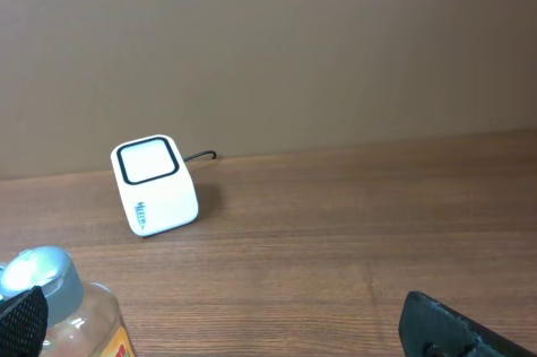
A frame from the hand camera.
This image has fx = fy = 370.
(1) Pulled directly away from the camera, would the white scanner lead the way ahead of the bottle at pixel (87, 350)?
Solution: yes
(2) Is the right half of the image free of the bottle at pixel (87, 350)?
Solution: yes
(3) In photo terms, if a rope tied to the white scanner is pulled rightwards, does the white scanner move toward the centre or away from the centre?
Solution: toward the centre
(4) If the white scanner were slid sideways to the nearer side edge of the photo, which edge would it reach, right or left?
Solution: left
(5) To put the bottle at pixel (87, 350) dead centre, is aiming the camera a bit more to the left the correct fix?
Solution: yes
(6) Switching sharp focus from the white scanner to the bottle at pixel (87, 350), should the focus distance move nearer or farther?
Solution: nearer
